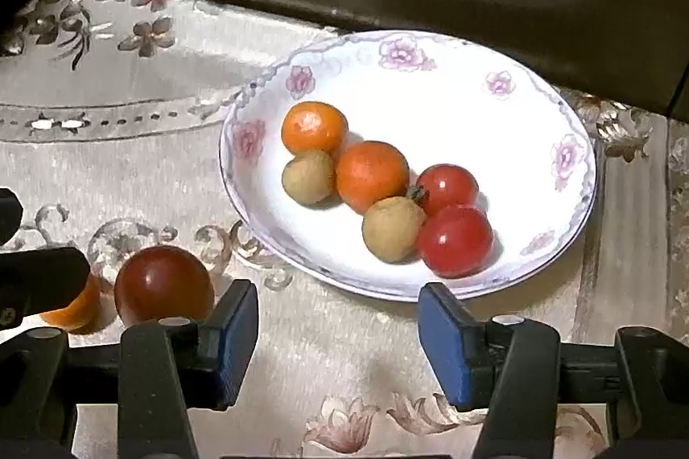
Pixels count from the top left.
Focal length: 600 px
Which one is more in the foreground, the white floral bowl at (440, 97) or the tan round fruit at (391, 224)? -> the tan round fruit
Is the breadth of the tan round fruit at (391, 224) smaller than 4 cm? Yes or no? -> yes
